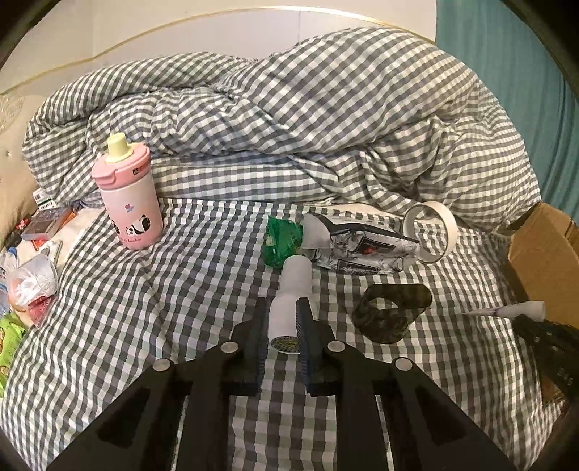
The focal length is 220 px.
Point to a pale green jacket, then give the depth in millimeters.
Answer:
I don't see any pale green jacket in this image.
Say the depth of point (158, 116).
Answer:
269mm or so.
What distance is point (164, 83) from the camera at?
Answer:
The depth is 287mm.
